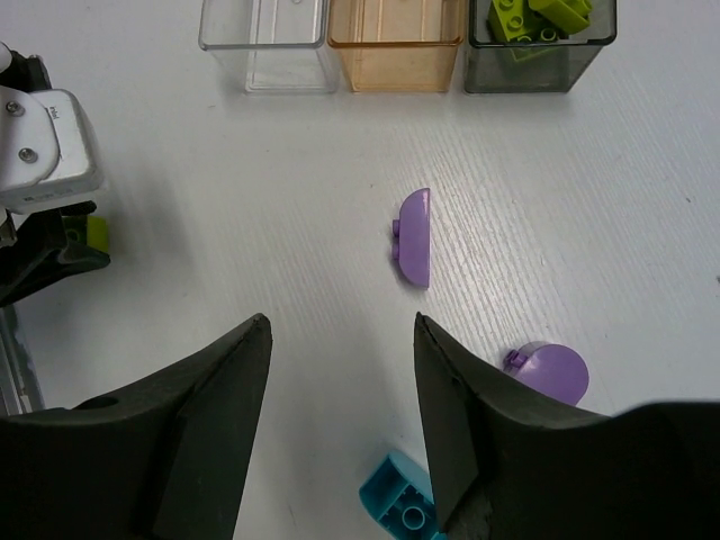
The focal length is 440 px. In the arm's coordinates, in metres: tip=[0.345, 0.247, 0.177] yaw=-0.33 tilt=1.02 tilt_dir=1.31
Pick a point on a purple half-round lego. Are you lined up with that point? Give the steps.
Purple half-round lego: pixel (413, 236)
Going straight down, the gripper lands at: (374, 329)
Offset right in the image ≈ 0.027 m
Offset up in the image ≈ 0.058 m
Image right, in the arm's axes = (cos(yaw), sin(yaw)) = (cos(-0.33), sin(-0.33)) = (0.946, -0.324)
Image up, in the arm's axes = (-sin(yaw), cos(yaw)) = (0.324, 0.946)
Move = offset right * image right + offset up * image up = 0.027 * (0.946, -0.324) + 0.058 * (0.324, 0.946) = (0.044, 0.046) m
Target = tip + move = (0.345, 0.247) + (0.044, 0.046) = (0.389, 0.293) m
Length of the move = sqrt(0.044^2 + 0.046^2) = 0.064 m
Lined up (within 0.02 m)? 0.064 >= 0.02, so no
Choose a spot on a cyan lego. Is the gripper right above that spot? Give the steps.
Cyan lego: pixel (399, 506)
Going straight down, the gripper lands at: (374, 329)
Offset right in the image ≈ 0.019 m
Offset up in the image ≈ -0.104 m
Image right, in the arm's axes = (cos(yaw), sin(yaw)) = (cos(-0.33), sin(-0.33)) = (0.946, -0.324)
Image up, in the arm's axes = (-sin(yaw), cos(yaw)) = (0.324, 0.946)
Move = offset right * image right + offset up * image up = 0.019 * (0.946, -0.324) + (-0.104) * (0.324, 0.946) = (-0.016, -0.105) m
Target = tip + move = (0.345, 0.247) + (-0.016, -0.105) = (0.329, 0.142) m
Length of the move = sqrt((-0.016)^2 + (-0.105)^2) = 0.106 m
Lined up (within 0.02 m)? 0.106 >= 0.02, so no
